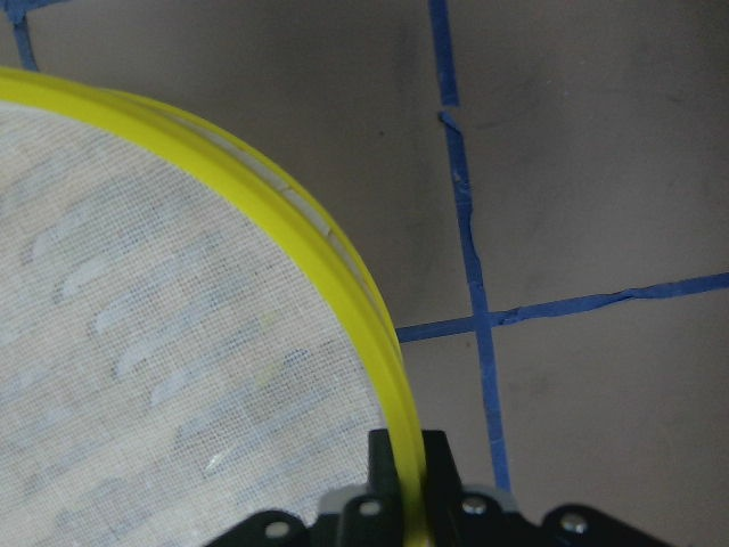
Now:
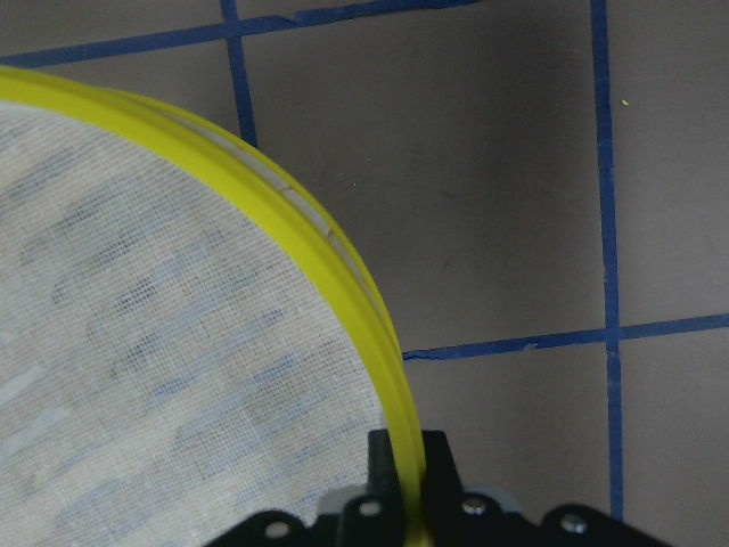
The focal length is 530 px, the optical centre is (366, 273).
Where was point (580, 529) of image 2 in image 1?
on the gripper
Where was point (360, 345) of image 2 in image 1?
moved
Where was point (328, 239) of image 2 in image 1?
moved
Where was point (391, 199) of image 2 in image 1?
[606, 110]
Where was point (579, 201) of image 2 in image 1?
out of view
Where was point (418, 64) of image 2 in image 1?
out of view
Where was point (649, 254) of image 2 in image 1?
out of view
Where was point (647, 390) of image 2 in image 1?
out of view
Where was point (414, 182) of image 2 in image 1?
[634, 88]
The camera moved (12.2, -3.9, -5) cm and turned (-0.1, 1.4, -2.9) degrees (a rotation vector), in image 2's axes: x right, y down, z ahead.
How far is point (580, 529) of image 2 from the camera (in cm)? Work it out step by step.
In image 1: it moves with the camera, so can't triangulate
Depth ≈ 10.3 cm
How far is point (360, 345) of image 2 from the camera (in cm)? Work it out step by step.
In image 1: it moved, so can't triangulate
Depth ≈ 12.4 cm
